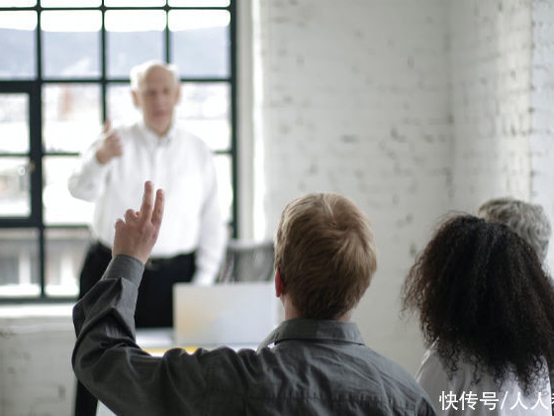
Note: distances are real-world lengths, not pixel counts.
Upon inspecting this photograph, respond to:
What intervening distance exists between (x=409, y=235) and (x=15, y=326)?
220cm

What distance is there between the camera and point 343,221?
1.55m

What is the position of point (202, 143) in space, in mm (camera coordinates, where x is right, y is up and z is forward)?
(-383, 332, 4503)

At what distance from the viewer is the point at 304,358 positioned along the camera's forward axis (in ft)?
4.98

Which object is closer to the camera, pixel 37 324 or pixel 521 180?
pixel 521 180

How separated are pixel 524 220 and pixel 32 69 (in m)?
3.26

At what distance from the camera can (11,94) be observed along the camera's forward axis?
16.1 ft

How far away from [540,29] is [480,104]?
0.69 meters

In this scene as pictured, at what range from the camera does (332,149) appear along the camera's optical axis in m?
4.80

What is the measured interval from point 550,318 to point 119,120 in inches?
136

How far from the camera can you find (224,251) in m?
4.42

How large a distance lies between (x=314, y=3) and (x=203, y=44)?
704mm

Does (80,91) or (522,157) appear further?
(80,91)

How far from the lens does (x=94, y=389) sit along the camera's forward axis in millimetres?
1499

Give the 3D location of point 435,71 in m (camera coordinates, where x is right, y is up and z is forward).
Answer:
(0.87, 0.74, 4.86)

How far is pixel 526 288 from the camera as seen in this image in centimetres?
193

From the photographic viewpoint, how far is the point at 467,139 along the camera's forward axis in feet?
15.4

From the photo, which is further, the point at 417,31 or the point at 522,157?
the point at 417,31

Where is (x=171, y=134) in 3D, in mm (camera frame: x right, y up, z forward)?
(-529, 370, 4410)

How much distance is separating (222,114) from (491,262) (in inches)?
132

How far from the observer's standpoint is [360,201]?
4.83 meters
